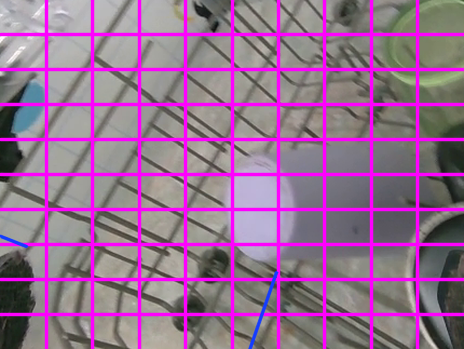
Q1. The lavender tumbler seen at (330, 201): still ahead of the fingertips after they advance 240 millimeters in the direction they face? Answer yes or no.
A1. No.

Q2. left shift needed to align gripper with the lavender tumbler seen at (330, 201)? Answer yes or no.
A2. No.

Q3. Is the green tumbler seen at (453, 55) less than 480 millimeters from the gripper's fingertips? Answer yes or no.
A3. Yes.

